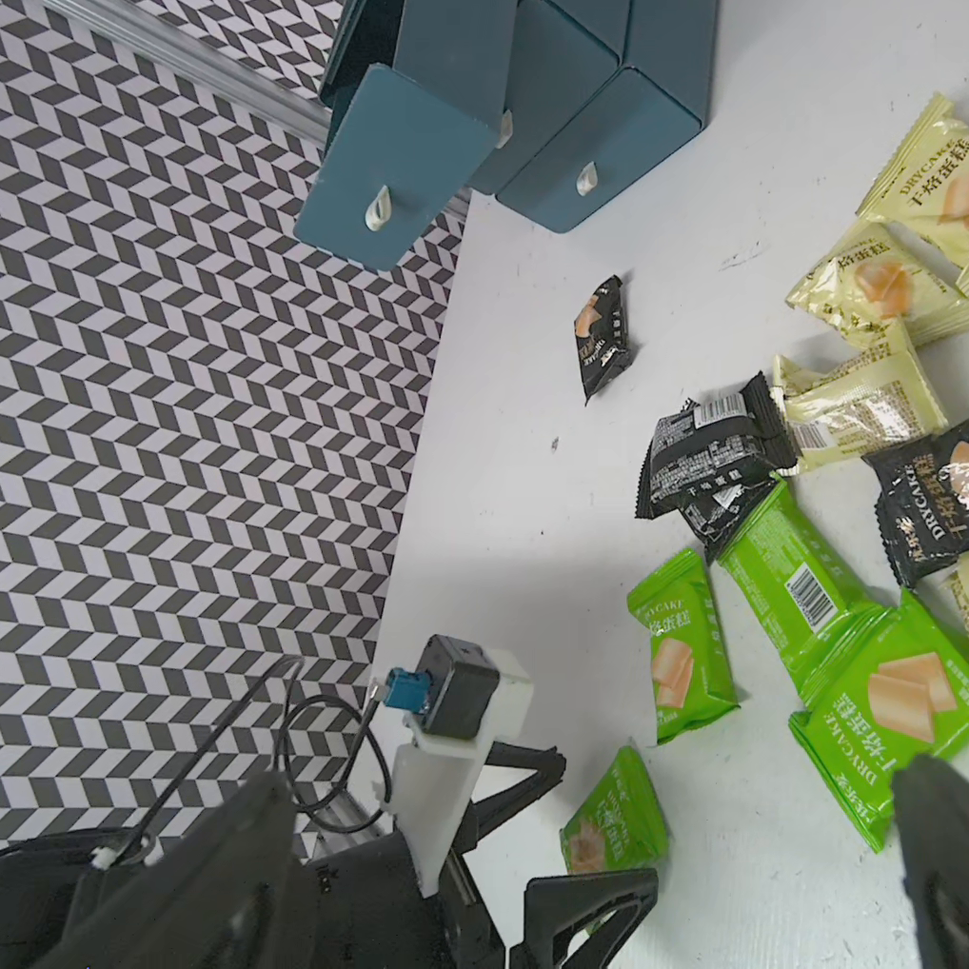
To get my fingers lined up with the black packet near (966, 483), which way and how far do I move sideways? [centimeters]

14.1cm to the right

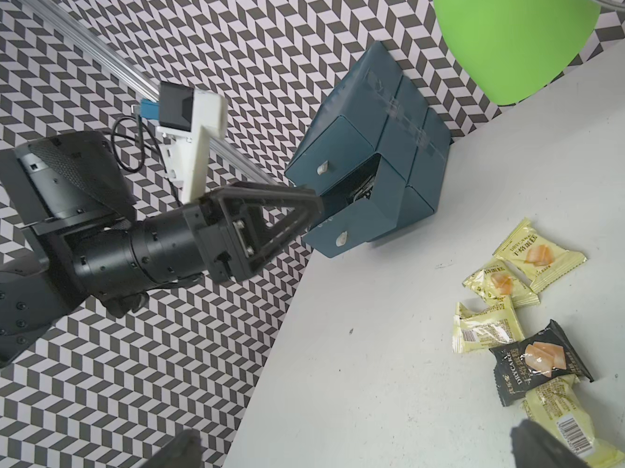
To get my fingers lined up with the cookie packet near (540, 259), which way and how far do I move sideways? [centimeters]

20.7cm to the right

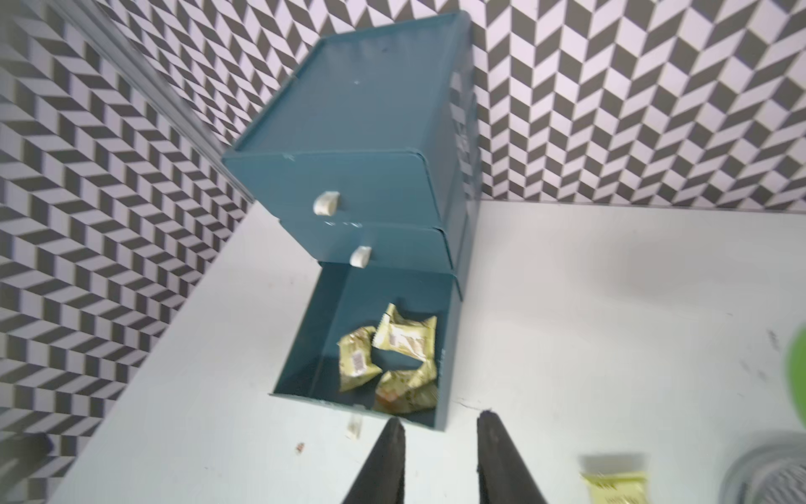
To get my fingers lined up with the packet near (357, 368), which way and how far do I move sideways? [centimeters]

7.9cm to the left

